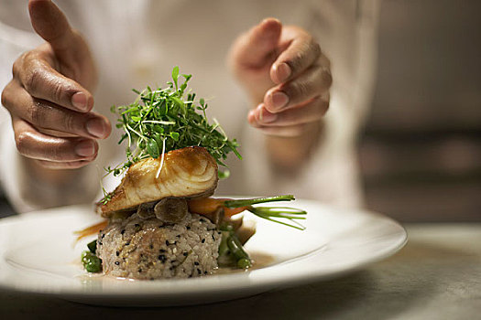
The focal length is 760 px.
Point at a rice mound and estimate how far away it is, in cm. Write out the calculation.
Pixel: (159, 248)
Endpoints: (97, 250), (218, 246)
Span in the image = sqrt((218 - 97)^2 + (250 - 246)^2) = 121 px
True span ≈ 7.5 cm
Depth = focal length * true span / span in the image = 760 * 7.5 / 121 = 47.1 cm
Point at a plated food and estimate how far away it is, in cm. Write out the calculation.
Pixel: (173, 195)
Endpoints: (171, 277), (175, 69)
Span in the image = sqrt((175 - 171)^2 + (277 - 69)^2) = 208 px
True span ≈ 13.2 cm
Depth = focal length * true span / span in the image = 760 * 13.2 / 208 = 48.2 cm
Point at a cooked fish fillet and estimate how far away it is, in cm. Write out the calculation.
Pixel: (168, 183)
Endpoints: (98, 205), (215, 163)
Span in the image = sqrt((215 - 98)^2 + (205 - 163)^2) = 124 px
True span ≈ 7.5 cm
Depth = focal length * true span / span in the image = 760 * 7.5 / 124 = 46.0 cm
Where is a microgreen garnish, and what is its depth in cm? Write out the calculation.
Pixel: (169, 125)
Endpoints: (117, 127), (218, 123)
Span in the image = sqrt((218 - 117)^2 + (127 - 123)^2) = 101 px
True span ≈ 6.5 cm
Depth = focal length * true span / span in the image = 760 * 6.5 / 101 = 48.9 cm
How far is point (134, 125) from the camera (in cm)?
49.6
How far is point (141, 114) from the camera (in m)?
0.486
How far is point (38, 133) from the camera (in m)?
0.509
